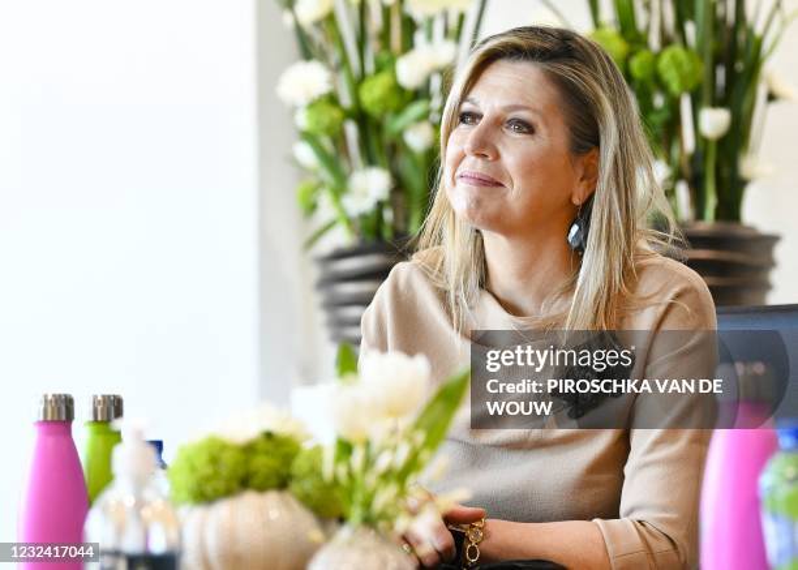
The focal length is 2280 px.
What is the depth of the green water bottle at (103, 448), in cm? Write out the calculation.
Opposite edges: (105, 394), (91, 504)
Actual size: about 15.1 cm
Size in pixels = sqrt((105 - 91)^2 + (504 - 394)^2) = 111 px
Distance from the camera = focal length * actual size / size in pixels = 2280 * 15.1 / 111 = 310.2 cm
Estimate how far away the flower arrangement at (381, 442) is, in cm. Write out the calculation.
Opposite edges: (420, 355), (344, 521)
Actual size: about 21.0 cm
Size in pixels = sqrt((420 - 344)^2 + (521 - 355)^2) = 183 px
Distance from the camera = focal length * actual size / size in pixels = 2280 * 21.0 / 183 = 261.6 cm
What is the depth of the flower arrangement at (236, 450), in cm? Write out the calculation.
Opposite edges: (168, 464), (307, 438)
Actual size: about 16.9 cm
Size in pixels = sqrt((307 - 168)^2 + (464 - 438)^2) = 141 px
Distance from the camera = focal length * actual size / size in pixels = 2280 * 16.9 / 141 = 273.3 cm
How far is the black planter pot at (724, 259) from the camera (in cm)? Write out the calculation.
Opposite edges: (684, 261), (775, 261)
Actual size: about 18.5 cm
Size in pixels = 775 - 684 = 91 px
Distance from the camera = focal length * actual size / size in pixels = 2280 * 18.5 / 91 = 463.5 cm
